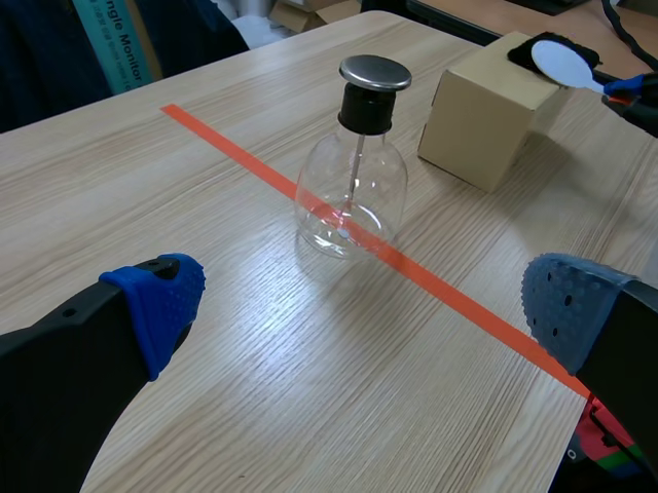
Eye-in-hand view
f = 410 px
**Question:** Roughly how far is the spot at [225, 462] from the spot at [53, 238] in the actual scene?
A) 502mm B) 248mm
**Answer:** B) 248mm

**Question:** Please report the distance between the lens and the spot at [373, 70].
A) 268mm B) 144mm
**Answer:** A) 268mm

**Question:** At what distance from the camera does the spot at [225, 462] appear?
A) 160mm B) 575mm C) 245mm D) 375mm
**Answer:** C) 245mm

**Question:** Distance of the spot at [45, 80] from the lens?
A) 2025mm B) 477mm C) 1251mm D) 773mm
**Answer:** B) 477mm

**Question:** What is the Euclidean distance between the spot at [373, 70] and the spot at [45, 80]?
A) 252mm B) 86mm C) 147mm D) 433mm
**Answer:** D) 433mm

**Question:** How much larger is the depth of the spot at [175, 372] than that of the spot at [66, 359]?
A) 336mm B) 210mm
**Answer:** B) 210mm

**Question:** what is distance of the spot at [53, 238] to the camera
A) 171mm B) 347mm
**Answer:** B) 347mm

